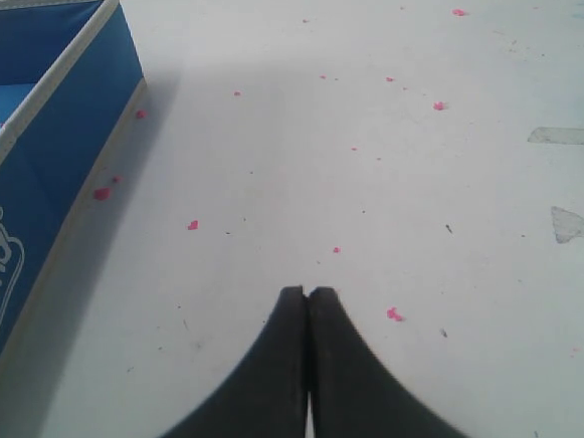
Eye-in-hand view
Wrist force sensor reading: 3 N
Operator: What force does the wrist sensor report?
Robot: The wrist sensor reports a force of 3 N.
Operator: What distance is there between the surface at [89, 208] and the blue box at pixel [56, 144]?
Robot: Just about 5.3 cm.
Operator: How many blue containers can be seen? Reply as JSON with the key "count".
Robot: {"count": 1}
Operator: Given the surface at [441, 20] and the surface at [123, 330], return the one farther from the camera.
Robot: The surface at [441, 20] sits farther back.
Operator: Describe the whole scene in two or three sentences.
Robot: A pale, whitish surface fills most of the view, scattered with small pink specks and a few dark marks. Part of a blue container with a light rim shows at the left edge. Dark gripper fingers reach up from the bottom, with nothing visible held between them.
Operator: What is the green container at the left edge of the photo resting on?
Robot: It's blue, not green, and rests on a pale surface.
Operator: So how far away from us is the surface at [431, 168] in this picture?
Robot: Roughly 36.1 cm from the viewpoint.
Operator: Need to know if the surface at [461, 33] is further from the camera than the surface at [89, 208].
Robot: yes
